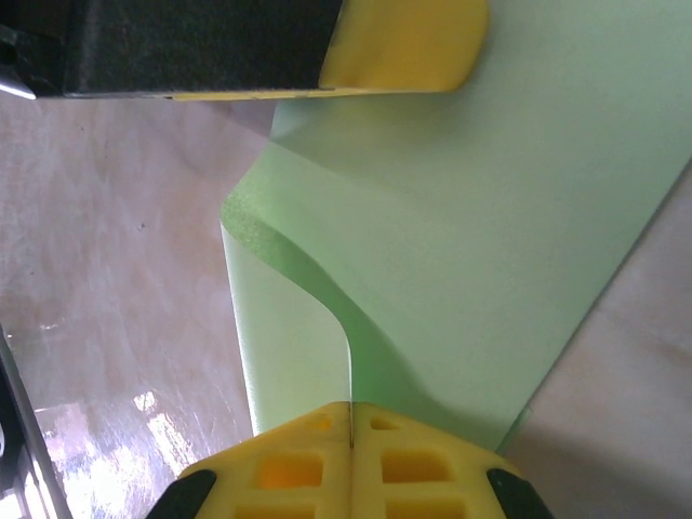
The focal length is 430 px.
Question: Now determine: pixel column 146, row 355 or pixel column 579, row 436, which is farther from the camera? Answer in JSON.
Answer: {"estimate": "pixel column 146, row 355"}

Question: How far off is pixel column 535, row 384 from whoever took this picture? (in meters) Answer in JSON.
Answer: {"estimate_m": 0.08}

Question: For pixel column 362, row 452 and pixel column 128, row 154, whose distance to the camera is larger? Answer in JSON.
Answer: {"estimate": "pixel column 128, row 154"}

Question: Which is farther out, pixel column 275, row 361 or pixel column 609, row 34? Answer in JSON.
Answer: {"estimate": "pixel column 275, row 361"}

